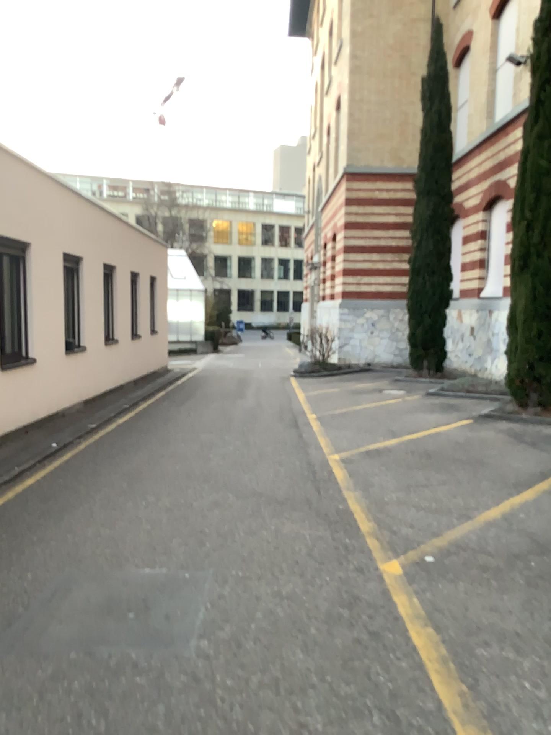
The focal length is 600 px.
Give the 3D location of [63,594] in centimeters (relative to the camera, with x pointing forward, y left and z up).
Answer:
(360, 126, -141)

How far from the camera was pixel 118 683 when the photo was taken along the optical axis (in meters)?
2.71

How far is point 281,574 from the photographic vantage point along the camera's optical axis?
388 centimetres

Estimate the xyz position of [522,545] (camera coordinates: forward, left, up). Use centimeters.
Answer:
(425, -175, -131)

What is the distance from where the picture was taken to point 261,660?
2912 mm

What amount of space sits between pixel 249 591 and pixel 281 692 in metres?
0.99

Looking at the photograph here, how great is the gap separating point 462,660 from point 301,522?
2.01 m

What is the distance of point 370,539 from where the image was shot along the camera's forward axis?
4.36m

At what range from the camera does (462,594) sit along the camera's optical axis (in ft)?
11.7

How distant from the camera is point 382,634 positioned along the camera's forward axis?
3115 millimetres

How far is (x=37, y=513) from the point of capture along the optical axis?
4.86m

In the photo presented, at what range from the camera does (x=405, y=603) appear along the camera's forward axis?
345 cm

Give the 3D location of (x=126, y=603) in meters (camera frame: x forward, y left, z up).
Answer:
(3.49, 0.86, -1.41)

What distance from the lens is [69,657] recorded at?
9.57ft
